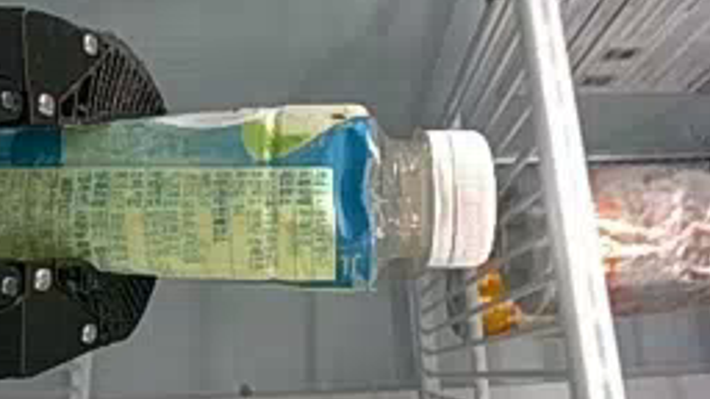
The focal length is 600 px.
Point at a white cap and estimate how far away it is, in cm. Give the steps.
Pixel: (464, 195)
Endpoints: (459, 130), (462, 266)
Span in pixels = √((462 − 459)² + (266 − 130)²) = 136 px
Real span ≈ 3.3 cm
Depth = focal length × real span ÷ span in pixels = 600 × 3.3 ÷ 136 = 14.6 cm
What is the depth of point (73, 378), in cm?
47.5
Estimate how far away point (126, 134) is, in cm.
15.6
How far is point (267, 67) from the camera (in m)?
0.364
